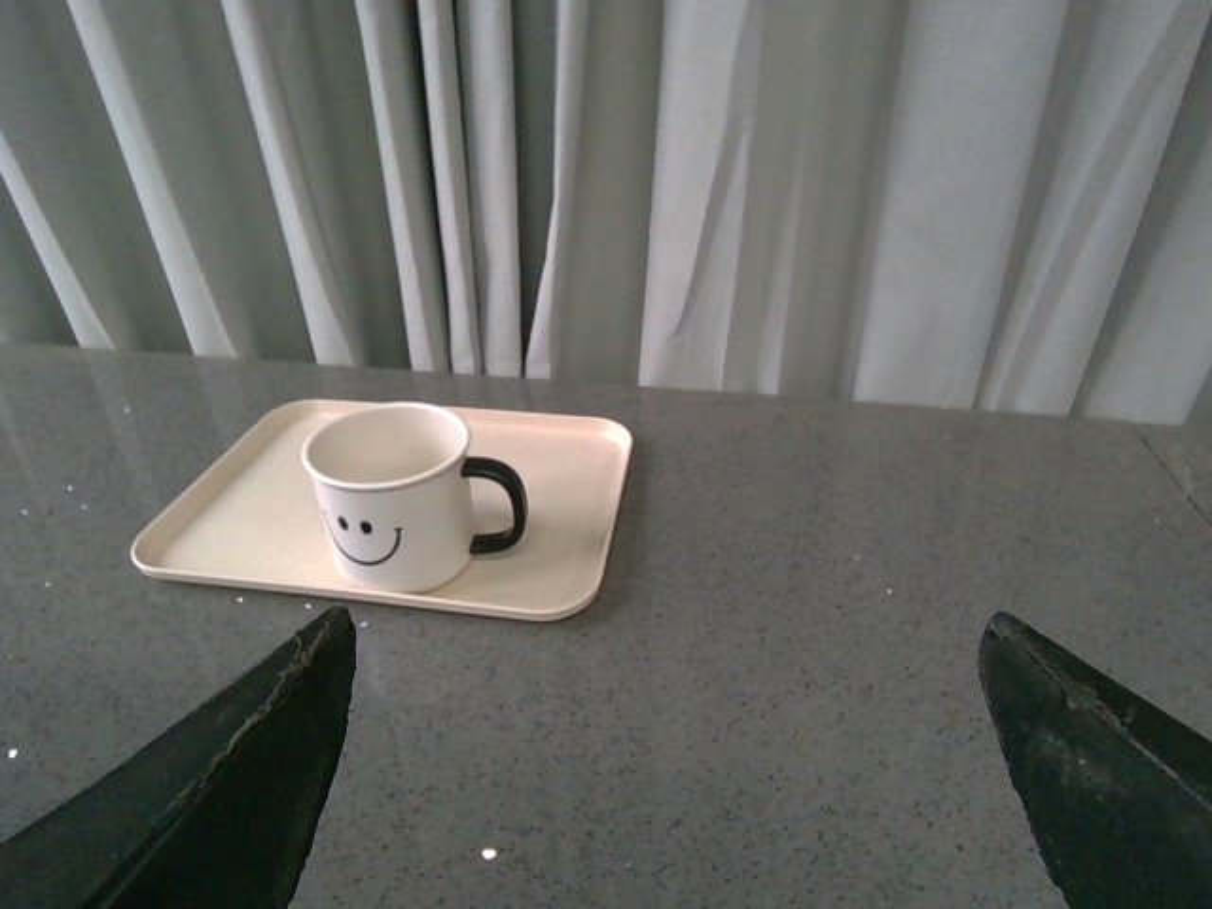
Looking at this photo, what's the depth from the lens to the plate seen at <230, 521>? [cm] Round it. 52 cm
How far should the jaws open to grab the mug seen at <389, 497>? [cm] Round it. 11 cm
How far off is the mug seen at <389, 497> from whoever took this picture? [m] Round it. 0.40 m
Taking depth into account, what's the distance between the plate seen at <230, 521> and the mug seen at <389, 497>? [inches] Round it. 7 in
